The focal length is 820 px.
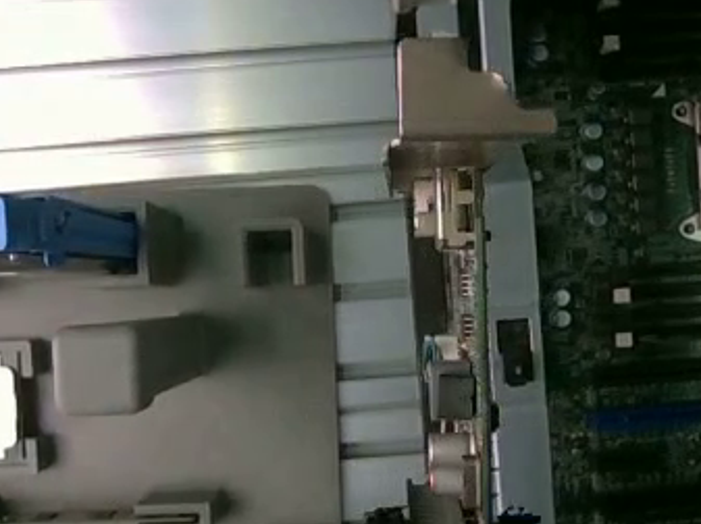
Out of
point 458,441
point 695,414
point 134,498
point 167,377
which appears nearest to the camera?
point 458,441

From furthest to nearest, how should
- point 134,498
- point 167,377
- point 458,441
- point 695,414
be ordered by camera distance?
1. point 134,498
2. point 695,414
3. point 167,377
4. point 458,441

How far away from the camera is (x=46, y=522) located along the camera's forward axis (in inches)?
15.40

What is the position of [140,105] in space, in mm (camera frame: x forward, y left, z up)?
(419, 104, 77)

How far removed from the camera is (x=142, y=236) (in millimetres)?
371

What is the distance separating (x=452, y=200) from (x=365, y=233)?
0.269 meters

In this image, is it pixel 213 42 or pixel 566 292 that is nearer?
pixel 566 292

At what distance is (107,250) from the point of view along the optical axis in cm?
33.7

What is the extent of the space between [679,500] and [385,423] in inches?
5.81

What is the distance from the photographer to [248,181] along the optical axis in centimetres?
41.5

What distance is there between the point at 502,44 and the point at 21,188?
270 mm

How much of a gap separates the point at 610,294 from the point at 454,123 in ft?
0.908

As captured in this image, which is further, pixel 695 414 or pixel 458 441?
pixel 695 414

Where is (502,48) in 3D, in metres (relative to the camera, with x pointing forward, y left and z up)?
(0.256, -0.048, 0.066)

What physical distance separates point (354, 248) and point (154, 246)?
96 millimetres

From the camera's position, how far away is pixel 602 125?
38.5cm

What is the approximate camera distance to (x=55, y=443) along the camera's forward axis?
1.343 ft

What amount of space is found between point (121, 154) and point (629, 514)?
0.306 meters

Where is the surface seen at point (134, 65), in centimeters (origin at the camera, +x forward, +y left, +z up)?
(42.0, 10.7, 9.7)

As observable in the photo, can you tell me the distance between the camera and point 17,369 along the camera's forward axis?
1.309 feet

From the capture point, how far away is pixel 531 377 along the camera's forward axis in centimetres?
23.7

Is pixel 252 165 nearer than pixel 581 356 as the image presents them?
No

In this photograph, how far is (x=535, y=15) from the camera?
38.8 cm
